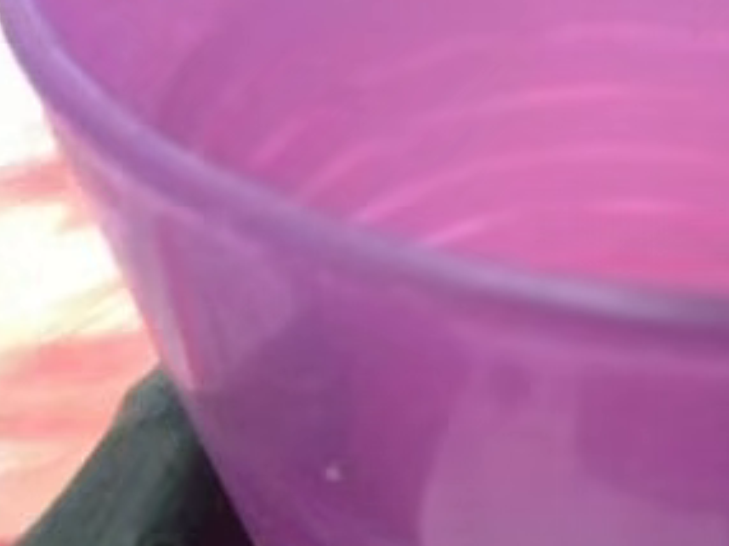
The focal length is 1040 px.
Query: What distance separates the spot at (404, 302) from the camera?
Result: Maybe 1.8 in.
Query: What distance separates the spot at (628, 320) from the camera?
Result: Maybe 1.6 in.
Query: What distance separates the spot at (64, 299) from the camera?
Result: Maybe 9.7 in.
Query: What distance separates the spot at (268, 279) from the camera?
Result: Maybe 1.9 in.
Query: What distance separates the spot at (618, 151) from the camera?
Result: Maybe 3.9 in.
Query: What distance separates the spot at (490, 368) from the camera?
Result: Maybe 1.8 in.
